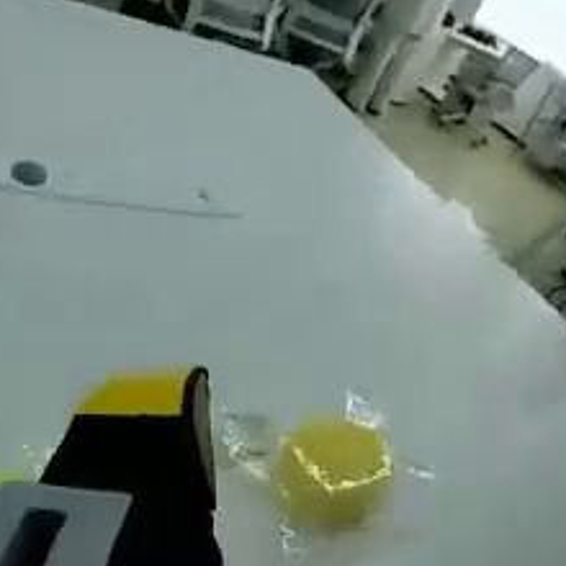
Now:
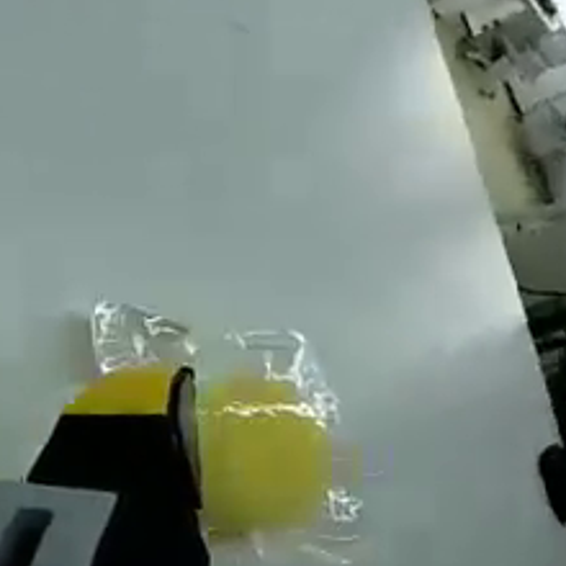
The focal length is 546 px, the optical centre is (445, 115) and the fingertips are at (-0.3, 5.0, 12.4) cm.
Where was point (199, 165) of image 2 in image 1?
[246, 325]
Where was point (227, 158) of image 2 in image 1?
[263, 313]
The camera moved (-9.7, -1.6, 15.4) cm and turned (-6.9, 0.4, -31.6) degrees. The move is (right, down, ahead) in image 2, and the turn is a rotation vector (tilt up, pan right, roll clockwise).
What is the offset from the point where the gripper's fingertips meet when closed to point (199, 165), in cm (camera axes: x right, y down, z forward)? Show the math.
In image 1: (246, 325)
Lens distortion: too large to triangulate
Estimated depth ≈ 30.4 cm
Right of the camera ≈ -14.8 cm
Down from the camera ≈ 3.0 cm
Offset = (right, down, depth) - fingertips = (-14.8, 3.0, 30.4) - (-0.3, 5.0, 12.4) = (-14.5, -2.0, 18.0) cm
Between the fingers? no
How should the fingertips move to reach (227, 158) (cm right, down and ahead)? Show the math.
In image 1: (263, 313)
Lens distortion: too large to triangulate
Estimated depth ≈ 33.2 cm
Right of the camera ≈ -14.1 cm
Down from the camera ≈ 2.8 cm
Offset = (right, down, depth) - fingertips = (-14.1, 2.8, 33.2) - (-0.3, 5.0, 12.4) = (-13.8, -2.2, 20.8) cm
Between the fingers? no
